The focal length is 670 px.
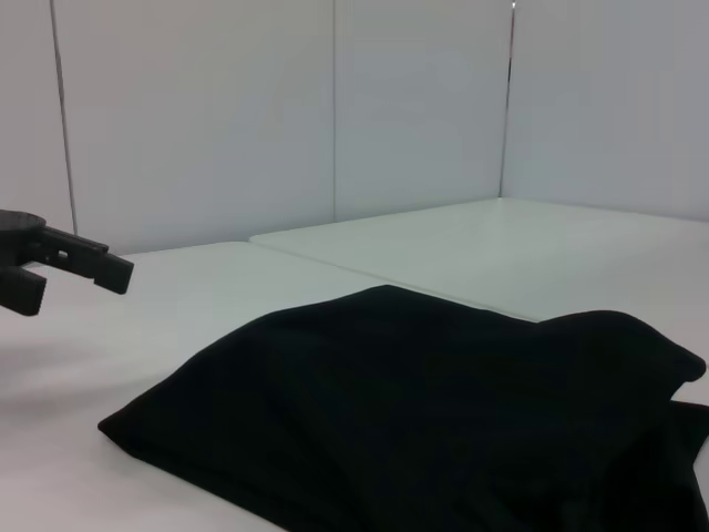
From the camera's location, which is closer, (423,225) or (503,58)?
(423,225)

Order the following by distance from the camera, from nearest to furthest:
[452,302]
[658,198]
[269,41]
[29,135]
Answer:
[452,302] < [29,135] < [269,41] < [658,198]

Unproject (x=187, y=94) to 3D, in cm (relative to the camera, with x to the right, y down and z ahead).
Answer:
(-21.9, -21.9, 85.4)

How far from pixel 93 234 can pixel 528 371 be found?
57.4 centimetres

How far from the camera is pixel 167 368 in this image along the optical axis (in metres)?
0.47

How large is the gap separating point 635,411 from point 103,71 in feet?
2.21

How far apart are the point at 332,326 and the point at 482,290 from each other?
0.636 feet

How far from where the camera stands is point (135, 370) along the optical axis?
0.47m

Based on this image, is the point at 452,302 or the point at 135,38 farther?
the point at 135,38

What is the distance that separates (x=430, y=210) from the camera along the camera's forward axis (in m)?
1.18

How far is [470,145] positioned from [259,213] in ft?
1.48

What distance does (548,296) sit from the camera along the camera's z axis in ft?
2.13

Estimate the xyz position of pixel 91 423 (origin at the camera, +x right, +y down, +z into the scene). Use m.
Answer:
(-0.156, 0.091, 0.392)

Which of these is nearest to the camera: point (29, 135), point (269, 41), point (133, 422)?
point (133, 422)

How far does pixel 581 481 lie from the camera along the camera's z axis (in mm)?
326

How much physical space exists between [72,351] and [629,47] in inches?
37.16

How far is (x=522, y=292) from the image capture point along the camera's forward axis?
0.66 m

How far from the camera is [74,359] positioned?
489 millimetres

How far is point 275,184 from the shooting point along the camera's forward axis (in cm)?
96.8

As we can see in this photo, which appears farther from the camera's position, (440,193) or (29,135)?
(440,193)

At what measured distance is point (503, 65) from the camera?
4.010ft

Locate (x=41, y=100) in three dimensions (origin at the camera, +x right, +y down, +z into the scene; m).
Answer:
(-0.351, -0.184, 0.745)

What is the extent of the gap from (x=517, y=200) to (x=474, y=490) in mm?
1012
